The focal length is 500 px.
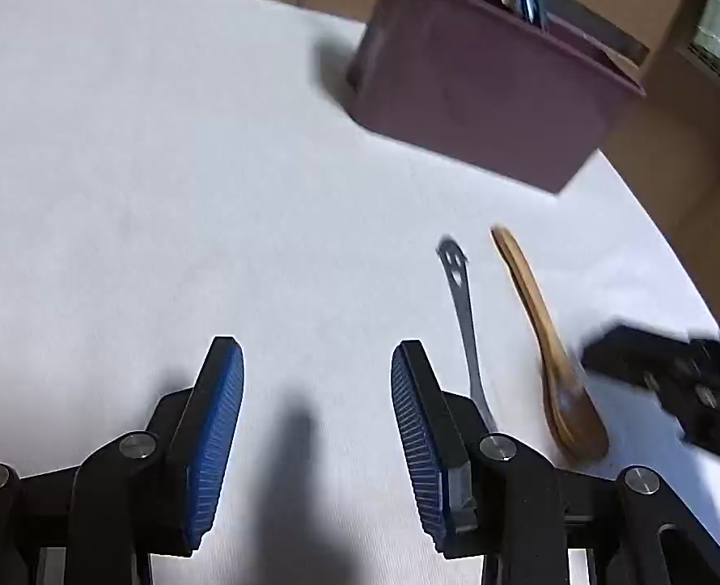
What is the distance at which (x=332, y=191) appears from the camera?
25.0cm

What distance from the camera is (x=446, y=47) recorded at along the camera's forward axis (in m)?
0.26

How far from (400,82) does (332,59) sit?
10.1 cm

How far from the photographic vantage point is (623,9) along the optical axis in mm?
456

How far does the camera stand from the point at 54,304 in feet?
0.49

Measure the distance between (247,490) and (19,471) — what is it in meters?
0.07

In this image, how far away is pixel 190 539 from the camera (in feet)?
0.23

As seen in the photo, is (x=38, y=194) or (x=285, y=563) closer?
(x=285, y=563)

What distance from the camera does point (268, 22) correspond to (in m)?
0.35

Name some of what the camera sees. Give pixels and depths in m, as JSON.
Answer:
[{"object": "smooth metal spoon", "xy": [463, 312], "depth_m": 0.234}]

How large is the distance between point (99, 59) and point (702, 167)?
94.6 centimetres

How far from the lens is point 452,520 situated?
7.5cm

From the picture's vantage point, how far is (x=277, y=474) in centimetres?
15.1

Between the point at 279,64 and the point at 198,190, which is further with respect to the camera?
the point at 279,64

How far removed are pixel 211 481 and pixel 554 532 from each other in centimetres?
5.9

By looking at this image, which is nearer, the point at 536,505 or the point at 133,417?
the point at 536,505

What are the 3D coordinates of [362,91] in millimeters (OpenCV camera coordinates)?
(3, -122, 289)

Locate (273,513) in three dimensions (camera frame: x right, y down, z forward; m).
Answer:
(-0.025, 0.069, 0.142)
